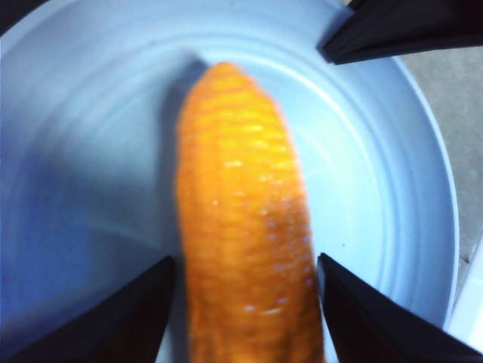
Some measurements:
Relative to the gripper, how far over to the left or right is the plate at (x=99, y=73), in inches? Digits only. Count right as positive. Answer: -2.1
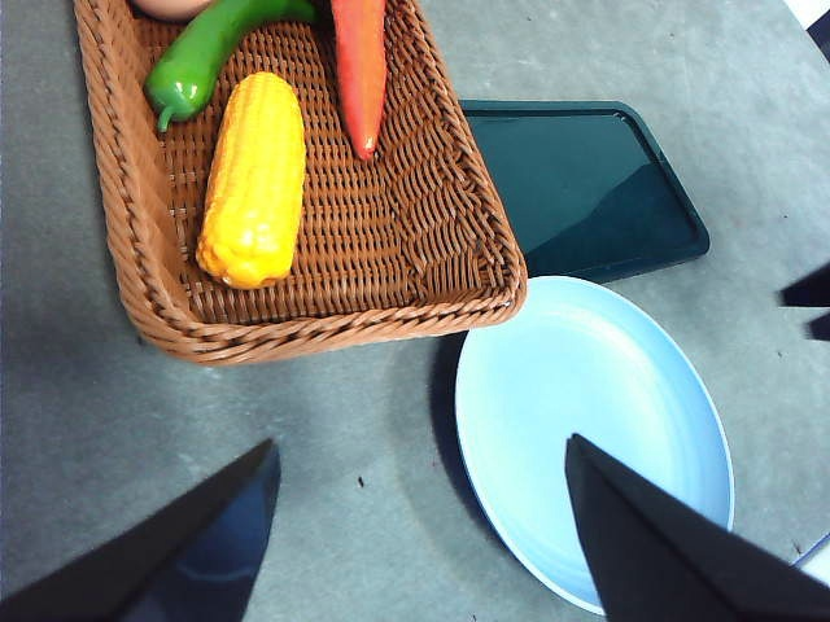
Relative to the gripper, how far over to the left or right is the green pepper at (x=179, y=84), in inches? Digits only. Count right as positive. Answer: -5.1
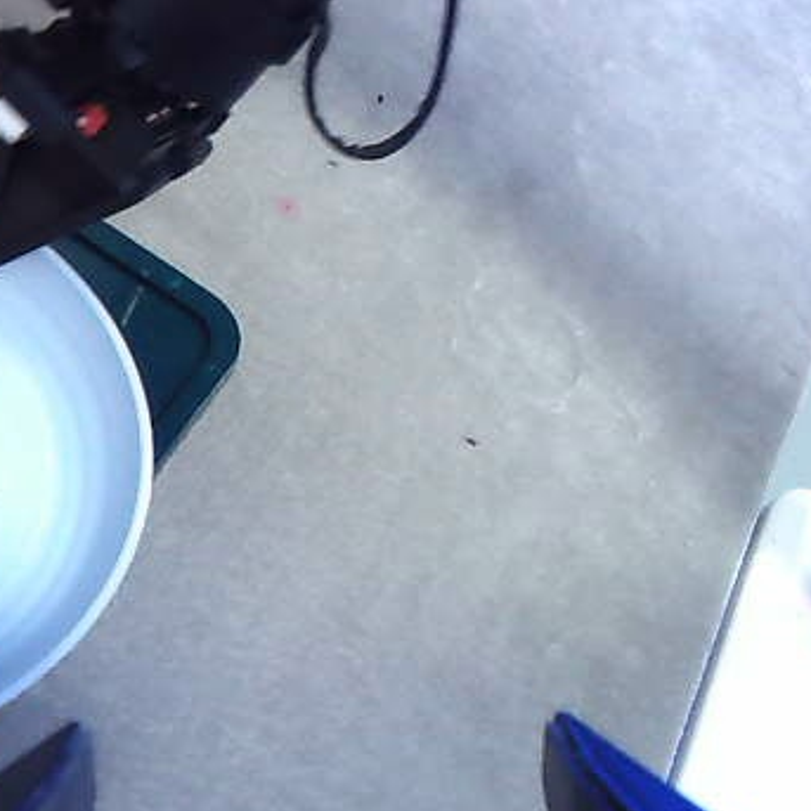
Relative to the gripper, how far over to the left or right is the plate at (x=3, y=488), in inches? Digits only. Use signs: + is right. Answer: -4.4
